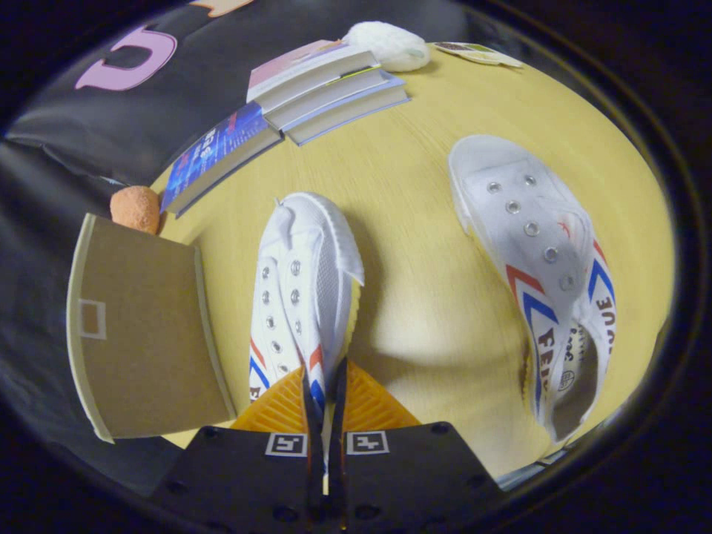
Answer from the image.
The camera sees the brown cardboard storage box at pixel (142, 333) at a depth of 16 cm.
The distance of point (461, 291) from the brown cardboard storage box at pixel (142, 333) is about 30 cm.
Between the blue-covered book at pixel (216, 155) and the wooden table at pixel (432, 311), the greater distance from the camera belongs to the blue-covered book.
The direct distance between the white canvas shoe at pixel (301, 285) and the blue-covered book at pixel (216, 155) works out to 33 cm.
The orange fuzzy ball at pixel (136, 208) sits 33 cm from the camera.
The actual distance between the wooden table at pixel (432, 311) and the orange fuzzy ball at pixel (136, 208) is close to 55 cm.
